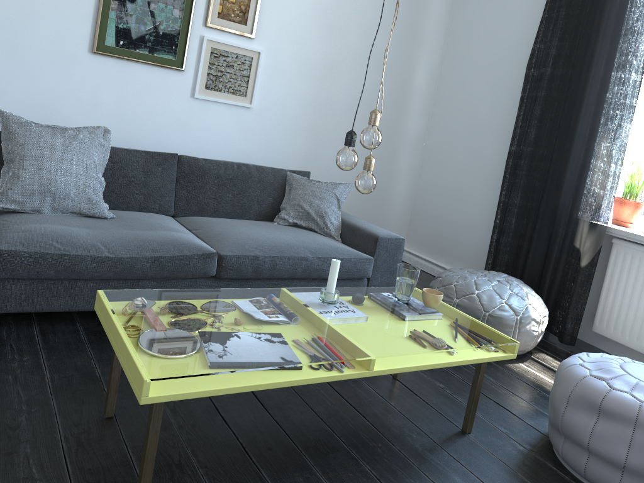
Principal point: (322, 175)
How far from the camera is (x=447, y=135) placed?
15.0 ft

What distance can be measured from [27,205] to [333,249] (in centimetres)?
156

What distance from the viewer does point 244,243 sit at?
2840mm

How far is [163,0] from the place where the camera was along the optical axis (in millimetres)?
3437

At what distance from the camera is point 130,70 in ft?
11.2

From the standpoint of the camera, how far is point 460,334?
10256 millimetres

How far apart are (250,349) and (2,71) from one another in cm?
852

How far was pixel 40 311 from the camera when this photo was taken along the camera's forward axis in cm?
230

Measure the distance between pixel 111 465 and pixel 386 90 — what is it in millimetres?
3448

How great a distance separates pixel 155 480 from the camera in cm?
156

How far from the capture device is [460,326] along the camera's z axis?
10.4 metres

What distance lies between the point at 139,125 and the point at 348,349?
807cm

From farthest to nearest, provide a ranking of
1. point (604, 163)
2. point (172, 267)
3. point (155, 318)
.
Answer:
point (155, 318)
point (604, 163)
point (172, 267)

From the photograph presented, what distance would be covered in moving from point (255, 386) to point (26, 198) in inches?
66.9

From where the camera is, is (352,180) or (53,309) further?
(352,180)

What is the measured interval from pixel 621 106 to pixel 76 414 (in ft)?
10.3

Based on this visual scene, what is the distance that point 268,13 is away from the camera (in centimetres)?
382

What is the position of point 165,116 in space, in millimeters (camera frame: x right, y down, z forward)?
(-1013, -380, 3576)

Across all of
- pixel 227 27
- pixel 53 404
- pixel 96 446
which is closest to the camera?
pixel 96 446

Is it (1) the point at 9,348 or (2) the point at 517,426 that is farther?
(2) the point at 517,426

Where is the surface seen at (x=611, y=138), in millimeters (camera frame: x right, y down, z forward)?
(1710, -221, 3270)

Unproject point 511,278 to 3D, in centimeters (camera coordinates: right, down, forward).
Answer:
(111, 60, 325)

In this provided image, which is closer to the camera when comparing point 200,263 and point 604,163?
point 200,263
